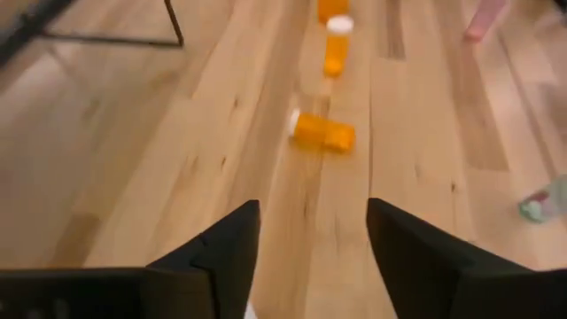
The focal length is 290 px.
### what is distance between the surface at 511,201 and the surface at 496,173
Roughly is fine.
0.03 m

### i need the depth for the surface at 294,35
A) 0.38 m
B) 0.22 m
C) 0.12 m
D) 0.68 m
A) 0.38 m

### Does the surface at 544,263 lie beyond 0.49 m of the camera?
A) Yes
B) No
B) No

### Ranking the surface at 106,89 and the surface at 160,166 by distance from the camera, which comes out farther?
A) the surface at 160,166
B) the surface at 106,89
B) the surface at 106,89

